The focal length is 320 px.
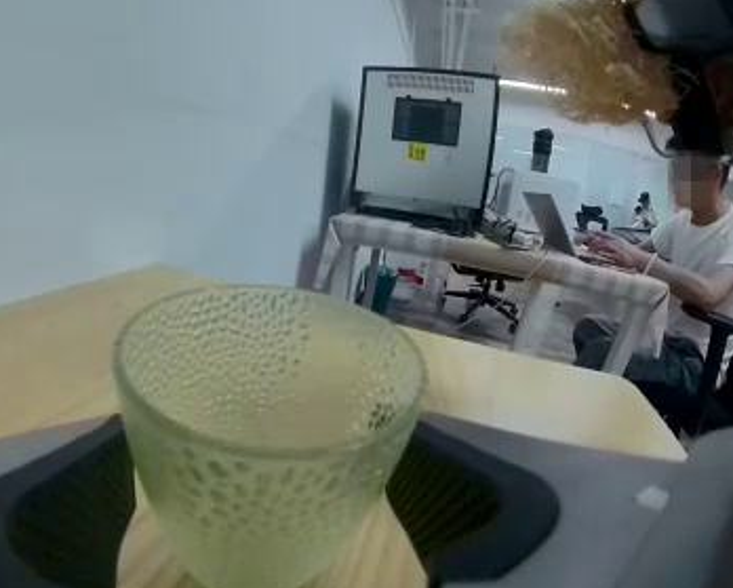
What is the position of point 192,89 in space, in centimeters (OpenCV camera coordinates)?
(-24.2, -31.1, 36.4)

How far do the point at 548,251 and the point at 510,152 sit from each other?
3.46 metres

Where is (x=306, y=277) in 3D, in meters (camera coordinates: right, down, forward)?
(-0.201, -0.056, 1.072)

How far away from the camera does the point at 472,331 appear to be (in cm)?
228.3

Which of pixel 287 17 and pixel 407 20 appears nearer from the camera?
pixel 287 17

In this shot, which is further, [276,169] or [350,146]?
[350,146]

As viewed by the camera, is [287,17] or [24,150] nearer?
[24,150]

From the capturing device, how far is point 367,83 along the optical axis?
880mm

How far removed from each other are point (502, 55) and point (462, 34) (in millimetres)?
625

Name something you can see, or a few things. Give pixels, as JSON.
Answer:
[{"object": "cup", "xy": [268, 430]}, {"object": "seated person", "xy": [704, 249]}]

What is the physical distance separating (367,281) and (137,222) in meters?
1.67

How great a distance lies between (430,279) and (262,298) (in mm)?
2563

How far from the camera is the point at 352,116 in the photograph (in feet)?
3.94

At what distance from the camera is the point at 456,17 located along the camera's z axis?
2705 millimetres

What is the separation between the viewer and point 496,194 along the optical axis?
138.6 centimetres

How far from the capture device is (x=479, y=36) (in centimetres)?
310.6

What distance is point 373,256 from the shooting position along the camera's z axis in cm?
192.5

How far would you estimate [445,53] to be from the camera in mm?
3396
